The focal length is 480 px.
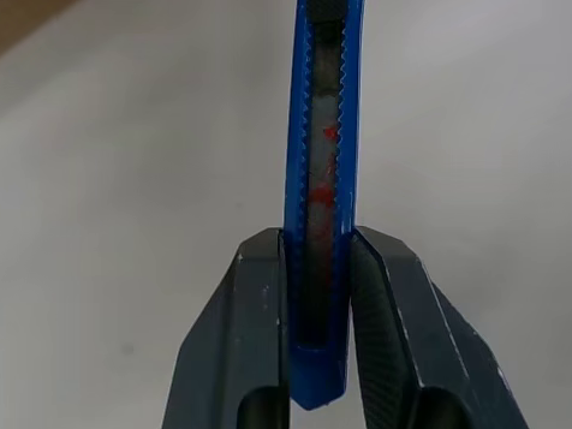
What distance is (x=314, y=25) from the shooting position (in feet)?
0.338

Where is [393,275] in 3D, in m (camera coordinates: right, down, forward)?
(0.017, 0.009, 0.073)

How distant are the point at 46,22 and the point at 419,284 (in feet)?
0.521

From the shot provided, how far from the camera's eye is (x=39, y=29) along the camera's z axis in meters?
0.164

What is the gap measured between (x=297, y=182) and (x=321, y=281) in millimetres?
20

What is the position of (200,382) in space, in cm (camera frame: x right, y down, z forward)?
(-1.1, 2.2, 6.1)

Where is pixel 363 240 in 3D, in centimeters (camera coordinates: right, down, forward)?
(1.4, 0.5, 8.7)

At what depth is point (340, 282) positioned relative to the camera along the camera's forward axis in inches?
3.52

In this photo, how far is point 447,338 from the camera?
6.5cm

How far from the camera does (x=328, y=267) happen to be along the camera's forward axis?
0.301 feet

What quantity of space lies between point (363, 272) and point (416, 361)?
0.022 metres

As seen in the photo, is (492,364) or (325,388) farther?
(325,388)

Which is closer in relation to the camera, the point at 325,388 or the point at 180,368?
the point at 180,368

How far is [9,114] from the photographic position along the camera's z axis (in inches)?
6.58

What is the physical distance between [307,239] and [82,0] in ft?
0.426

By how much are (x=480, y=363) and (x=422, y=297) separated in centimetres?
1.2

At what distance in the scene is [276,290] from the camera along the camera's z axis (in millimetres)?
71

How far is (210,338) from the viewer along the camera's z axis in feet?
0.218

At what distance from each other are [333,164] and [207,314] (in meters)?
0.042

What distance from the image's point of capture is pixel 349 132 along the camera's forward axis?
0.095m

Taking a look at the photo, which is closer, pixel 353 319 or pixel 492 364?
pixel 492 364
